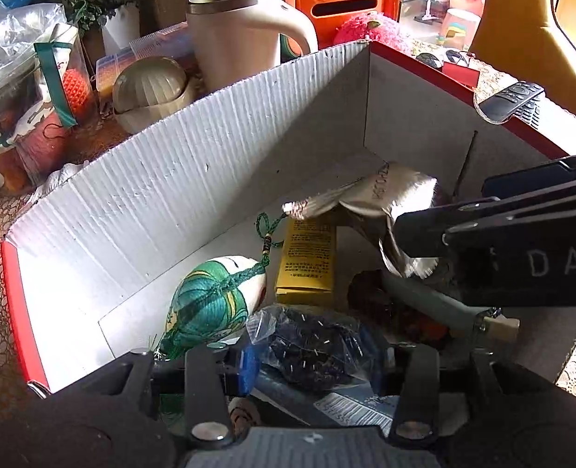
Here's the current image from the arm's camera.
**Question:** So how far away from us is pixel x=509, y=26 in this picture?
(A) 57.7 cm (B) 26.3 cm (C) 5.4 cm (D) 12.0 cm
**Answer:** A

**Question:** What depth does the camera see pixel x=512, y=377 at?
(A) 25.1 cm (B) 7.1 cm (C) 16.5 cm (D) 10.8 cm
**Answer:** B

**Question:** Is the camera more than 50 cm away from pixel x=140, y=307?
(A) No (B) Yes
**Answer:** A

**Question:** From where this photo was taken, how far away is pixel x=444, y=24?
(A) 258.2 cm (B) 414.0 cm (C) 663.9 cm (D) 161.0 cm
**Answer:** D

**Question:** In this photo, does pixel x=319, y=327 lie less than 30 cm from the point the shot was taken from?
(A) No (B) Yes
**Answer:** B

